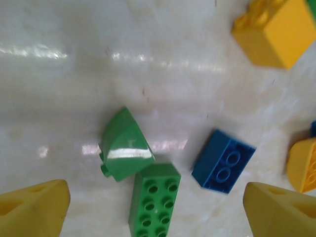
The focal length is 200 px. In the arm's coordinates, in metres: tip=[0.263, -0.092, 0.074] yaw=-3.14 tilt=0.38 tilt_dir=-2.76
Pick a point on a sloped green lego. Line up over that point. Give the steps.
Sloped green lego: at (126, 145)
Going straight down, the gripper lands at: (138, 158)
Gap right in the image ≈ -0.007 m
Gap up in the image ≈ 0.010 m
Image right, in the arm's axes = (cos(yaw), sin(yaw)) = (cos(-3.14), sin(-3.14)) = (-1.000, -0.002)
Image up, in the arm's axes = (-sin(yaw), cos(yaw)) = (0.002, -1.000)
Move = gap right × image right + gap up × image up = -0.007 × (-1.000, -0.002) + 0.010 × (0.002, -1.000) = (0.007, -0.010) m
Goal = tip + move = (0.263, -0.092) + (0.007, -0.010) = (0.270, -0.102) m
Distance to move = √(0.007² + (-0.010)²) = 0.012 m
Already lined up (within 0.02 m)? 0.012 < 0.02, so yes
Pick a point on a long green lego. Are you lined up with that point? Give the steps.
Long green lego: at (153, 200)
Going straight down, the gripper lands at: (138, 158)
Gap right in the image ≈ 0.015 m
Gap up in the image ≈ -0.046 m
Image right, in the arm's axes = (cos(yaw), sin(yaw)) = (cos(-3.14), sin(-3.14)) = (-1.000, -0.002)
Image up, in the arm's axes = (-sin(yaw), cos(yaw)) = (0.002, -1.000)
Move = gap right × image right + gap up × image up = 0.015 × (-1.000, -0.002) + (-0.046) × (0.002, -1.000) = (-0.015, 0.046) m
Goal = tip + move = (0.263, -0.092) + (-0.015, 0.046) = (0.248, -0.046) m
Distance to move = √((-0.015)² + 0.046²) = 0.048 m
Lined up (within 0.02 m)? 0.048 ≥ 0.02, so no
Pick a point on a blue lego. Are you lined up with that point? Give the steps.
Blue lego: at (222, 160)
Going straight down, the gripper lands at: (138, 158)
Gap right in the image ≈ 0.073 m
Gap up in the image ≈ -0.020 m
Image right, in the arm's axes = (cos(yaw), sin(yaw)) = (cos(-3.14), sin(-3.14)) = (-1.000, -0.002)
Image up, in the arm's axes = (-sin(yaw), cos(yaw)) = (0.002, -1.000)
Move = gap right × image right + gap up × image up = 0.073 × (-1.000, -0.002) + (-0.020) × (0.002, -1.000) = (-0.073, 0.020) m
Goal = tip + move = (0.263, -0.092) + (-0.073, 0.020) = (0.190, -0.072) m
Distance to move = √((-0.073)² + 0.020²) = 0.076 m
Lined up (within 0.02 m)? 0.076 ≥ 0.02, so no
